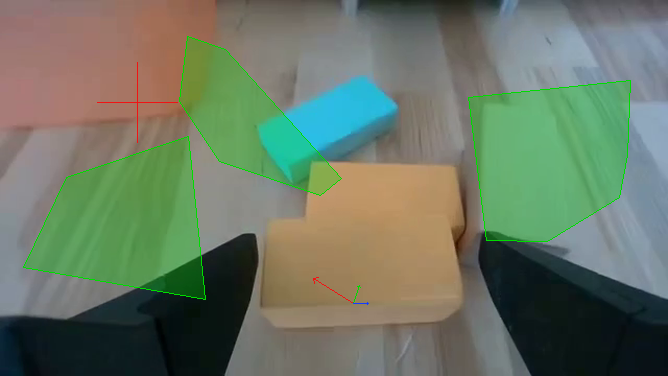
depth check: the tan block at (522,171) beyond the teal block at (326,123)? No
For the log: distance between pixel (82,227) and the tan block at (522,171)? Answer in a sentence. It's about 18.1 centimeters.
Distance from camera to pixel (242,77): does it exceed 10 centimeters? Yes
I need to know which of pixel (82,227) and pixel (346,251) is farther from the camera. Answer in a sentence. I'd go with pixel (82,227).
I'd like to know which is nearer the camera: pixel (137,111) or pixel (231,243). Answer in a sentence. The closer one is pixel (231,243).
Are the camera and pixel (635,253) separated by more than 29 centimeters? No
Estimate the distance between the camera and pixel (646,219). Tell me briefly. Roughly 14.1 centimeters.
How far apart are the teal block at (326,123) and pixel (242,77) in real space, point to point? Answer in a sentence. I get 7.1 centimeters.
